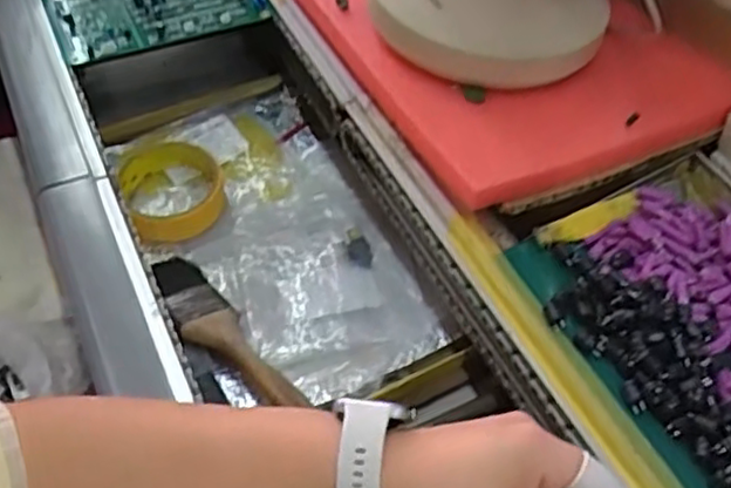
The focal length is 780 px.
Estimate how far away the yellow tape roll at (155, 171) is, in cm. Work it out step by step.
Edge pixels: (119, 193), (226, 193)
True size ≈ 9.0 cm
Size in pixels = 226 - 119 = 107 px
Distance = focal length × true size / size in pixels = 780 × 9.0 / 107 = 65.6 cm
